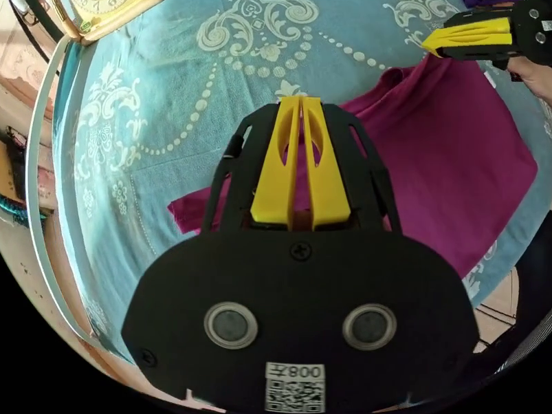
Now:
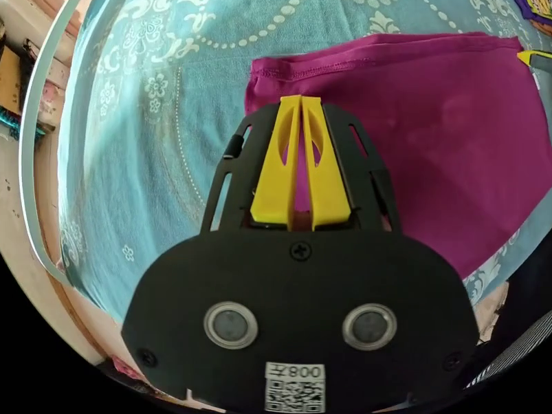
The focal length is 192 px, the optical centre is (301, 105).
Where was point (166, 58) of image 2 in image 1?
[120, 166]
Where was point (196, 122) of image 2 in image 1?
[154, 221]
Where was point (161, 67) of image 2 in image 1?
[118, 175]
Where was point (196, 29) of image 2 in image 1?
[136, 136]
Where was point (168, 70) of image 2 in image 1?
[124, 177]
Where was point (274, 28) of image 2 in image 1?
[192, 128]
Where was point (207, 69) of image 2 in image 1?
[150, 175]
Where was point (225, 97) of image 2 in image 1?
[167, 199]
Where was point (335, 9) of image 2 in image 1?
[241, 92]
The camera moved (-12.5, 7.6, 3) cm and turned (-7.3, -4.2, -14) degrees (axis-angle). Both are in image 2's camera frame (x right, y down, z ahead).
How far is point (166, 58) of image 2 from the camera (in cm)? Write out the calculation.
Same point in image 1: (120, 166)
Lens distortion: too large to triangulate
Depth by eye ≈ 27.1 cm
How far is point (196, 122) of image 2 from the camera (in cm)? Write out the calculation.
Same point in image 1: (154, 221)
Lens distortion: too large to triangulate
Depth by eye ≈ 23.9 cm
